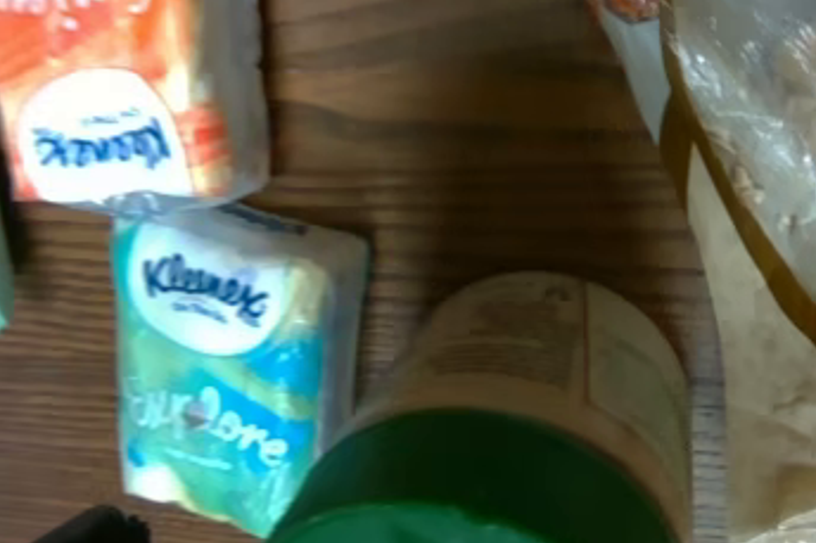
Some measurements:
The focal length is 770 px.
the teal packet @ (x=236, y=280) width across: 5.2 centimeters
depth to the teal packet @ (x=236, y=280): 16.0 centimeters
